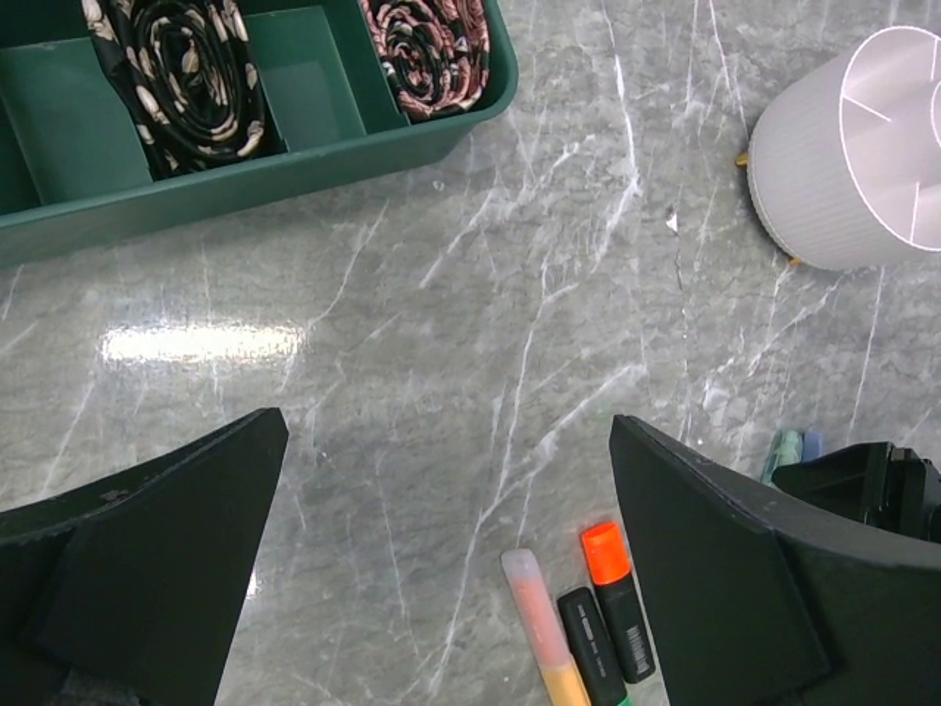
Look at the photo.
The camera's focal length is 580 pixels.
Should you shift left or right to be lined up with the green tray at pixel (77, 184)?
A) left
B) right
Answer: A)
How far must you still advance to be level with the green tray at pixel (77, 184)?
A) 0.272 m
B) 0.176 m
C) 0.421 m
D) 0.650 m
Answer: B)
